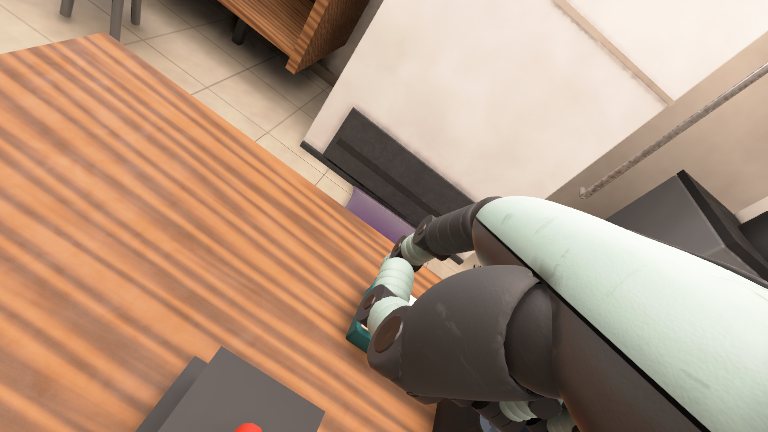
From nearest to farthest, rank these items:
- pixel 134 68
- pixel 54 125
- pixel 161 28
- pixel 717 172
pixel 54 125, pixel 134 68, pixel 161 28, pixel 717 172

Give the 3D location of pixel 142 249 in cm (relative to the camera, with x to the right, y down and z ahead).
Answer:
(-35.2, 4.9, 54.4)

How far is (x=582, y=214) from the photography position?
8.9 cm

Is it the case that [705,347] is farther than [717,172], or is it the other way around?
[717,172]

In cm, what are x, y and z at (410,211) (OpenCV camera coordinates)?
(16.0, -2.7, 225.3)

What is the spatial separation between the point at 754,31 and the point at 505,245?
1.980m

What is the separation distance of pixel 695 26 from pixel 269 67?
2.274 meters

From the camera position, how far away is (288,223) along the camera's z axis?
72.3 cm

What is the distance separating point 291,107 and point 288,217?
6.100 ft

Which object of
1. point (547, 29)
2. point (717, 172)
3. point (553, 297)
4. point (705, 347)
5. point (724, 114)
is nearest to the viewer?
point (705, 347)

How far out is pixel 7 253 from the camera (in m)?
0.454

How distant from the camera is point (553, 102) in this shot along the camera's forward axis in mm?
1711

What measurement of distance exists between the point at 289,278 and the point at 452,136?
148.3 cm

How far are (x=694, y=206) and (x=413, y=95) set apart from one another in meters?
1.526

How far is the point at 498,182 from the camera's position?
201.3 centimetres

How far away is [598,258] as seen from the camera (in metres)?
0.067

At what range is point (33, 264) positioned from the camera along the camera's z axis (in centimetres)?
46.2

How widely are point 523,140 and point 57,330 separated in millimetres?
1842

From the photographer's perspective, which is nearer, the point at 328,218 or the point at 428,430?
the point at 428,430

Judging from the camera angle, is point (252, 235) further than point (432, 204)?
No

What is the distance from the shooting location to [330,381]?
0.583 metres

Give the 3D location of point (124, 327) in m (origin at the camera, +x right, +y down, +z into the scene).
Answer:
(-0.330, 0.142, 0.476)

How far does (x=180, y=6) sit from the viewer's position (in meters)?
2.390
